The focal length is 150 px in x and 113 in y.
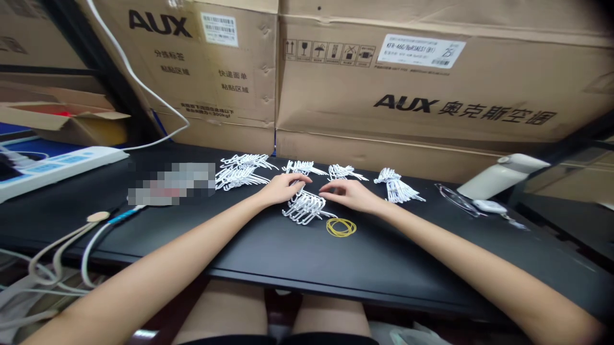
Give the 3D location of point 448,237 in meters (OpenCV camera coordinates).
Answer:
(0.206, 0.125, 0.219)

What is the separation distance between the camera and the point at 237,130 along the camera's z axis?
0.457 m

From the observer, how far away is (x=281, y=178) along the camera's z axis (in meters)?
0.306

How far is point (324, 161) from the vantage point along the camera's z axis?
50.8 centimetres

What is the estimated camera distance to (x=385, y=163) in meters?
0.493

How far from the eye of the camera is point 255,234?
25.2 cm

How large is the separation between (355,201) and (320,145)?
0.269m

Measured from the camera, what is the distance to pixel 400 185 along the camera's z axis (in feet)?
1.221

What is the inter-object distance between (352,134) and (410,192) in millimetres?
252

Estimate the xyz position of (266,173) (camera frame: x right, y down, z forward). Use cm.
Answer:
(-11.1, 0.0, 42.1)

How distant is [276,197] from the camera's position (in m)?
0.269

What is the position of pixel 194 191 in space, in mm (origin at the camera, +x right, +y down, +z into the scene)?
(-262, 57, 352)

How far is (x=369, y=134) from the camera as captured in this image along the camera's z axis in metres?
0.427

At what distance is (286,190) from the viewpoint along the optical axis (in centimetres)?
28.4
